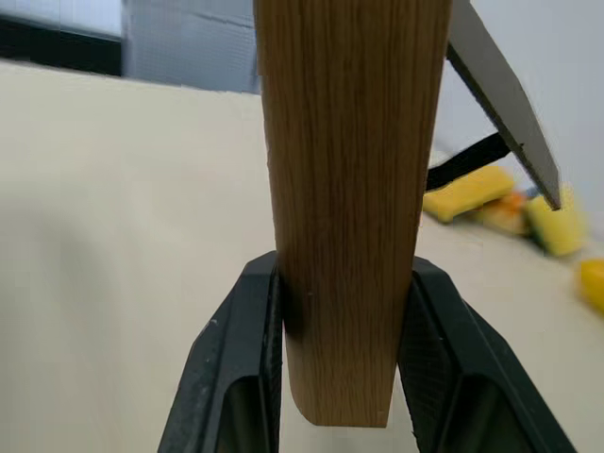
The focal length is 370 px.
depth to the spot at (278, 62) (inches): 2.4
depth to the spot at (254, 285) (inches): 3.1
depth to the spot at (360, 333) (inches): 3.1
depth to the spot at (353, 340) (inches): 3.2
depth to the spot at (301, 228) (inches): 2.8
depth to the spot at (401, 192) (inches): 2.7
